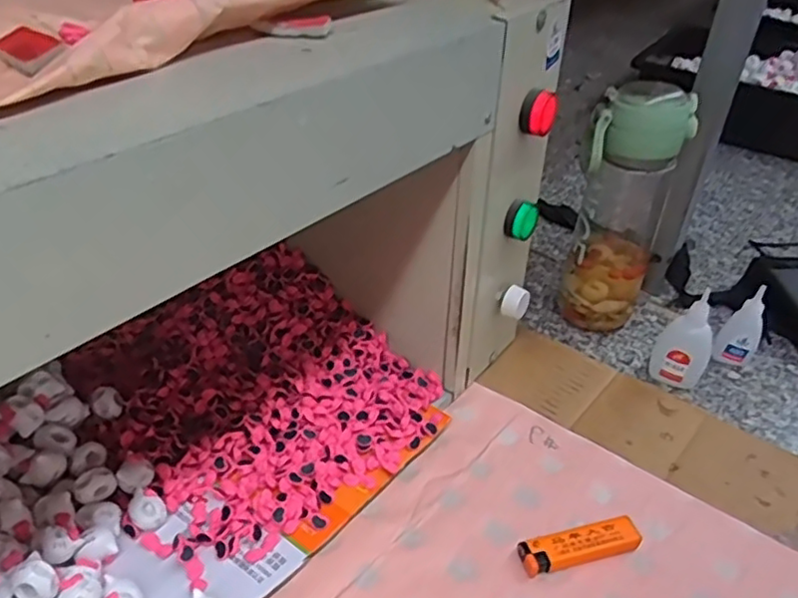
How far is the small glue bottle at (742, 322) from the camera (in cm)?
60.6
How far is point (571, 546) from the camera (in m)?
0.436
